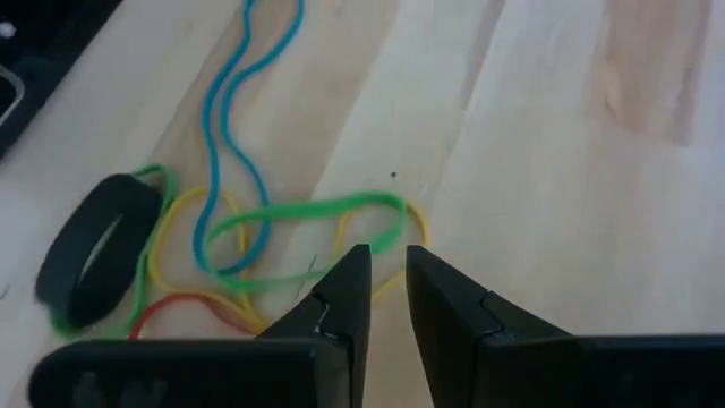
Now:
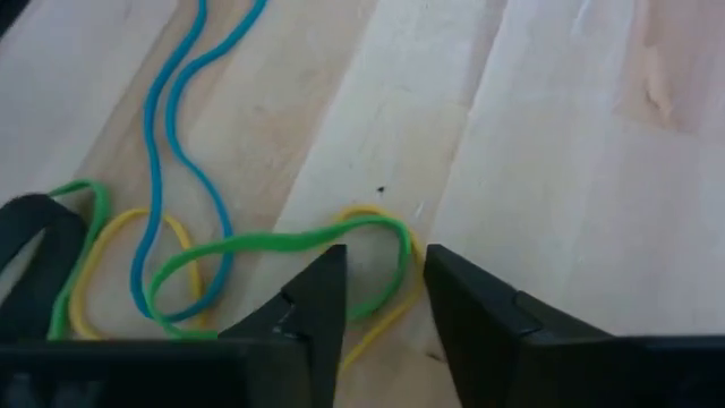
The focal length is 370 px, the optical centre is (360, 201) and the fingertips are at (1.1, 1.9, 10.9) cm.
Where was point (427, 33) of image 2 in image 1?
[431, 50]
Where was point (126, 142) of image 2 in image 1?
[188, 132]
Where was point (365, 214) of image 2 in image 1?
[380, 197]
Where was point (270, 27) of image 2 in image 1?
[303, 44]
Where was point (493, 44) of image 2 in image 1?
[484, 59]
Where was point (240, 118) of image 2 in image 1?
[279, 117]
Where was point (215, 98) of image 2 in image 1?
[260, 99]
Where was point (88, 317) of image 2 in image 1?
[162, 270]
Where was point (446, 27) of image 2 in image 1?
[447, 46]
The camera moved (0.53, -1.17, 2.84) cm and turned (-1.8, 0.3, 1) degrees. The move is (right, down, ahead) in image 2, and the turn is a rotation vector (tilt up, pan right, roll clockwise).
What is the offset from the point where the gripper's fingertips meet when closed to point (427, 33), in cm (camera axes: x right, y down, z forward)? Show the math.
In image 1: (431, 50)
Lens distortion: small
With the camera's turn undone = (431, 50) rotated by (1.8, -0.3, -1) degrees = (427, 35)
Parallax in y = 35 - 33 = 2 px, too small to triangulate
Depth by eye ≈ 12.8 cm
Right of the camera = (x - centre x) · depth / focal length = (427 - 360) · 12.8 / 370 = 2.3 cm
Down from the camera = (y - centre y) · depth / focal length = (33 - 201) · 12.8 / 370 = -5.8 cm
From the fingertips = (right, down, depth) - fingertips = (2.3, -5.8, 12.8) - (1.1, 1.9, 10.9) = (1.2, -7.7, 1.9) cm
Between the fingers? no
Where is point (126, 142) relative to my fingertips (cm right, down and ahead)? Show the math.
In image 1: (188, 132)
Lens distortion: small
With the camera's turn undone = (188, 132) rotated by (1.8, -0.3, -1) degrees = (183, 123)
Parallax in x = 183 - 126 = 57 px
Pixels from centre = 183 - 360 = -177 px
Depth = (focal length · move right - pixels from centre · move ahead) / parallax = (370 · 0.53 - (-177) · 2.84) / 57 = (196.1 - (-502.68)) / 57 = 698.78 / 57 = 12.3 cm
Right of the camera = (x - centre x) · depth / focal length = (126 - 360) · 12.3 / 370 = -7.8 cm
Down from the camera = (y - centre y) · depth / focal length = (142 - 201) · 12.3 / 370 = -2.0 cm
From the fingertips = (right, down, depth) - fingertips = (-7.8, -2.0, 12.3) - (1.1, 1.9, 10.9) = (-8.9, -3.9, 1.4) cm
Between the fingers? no
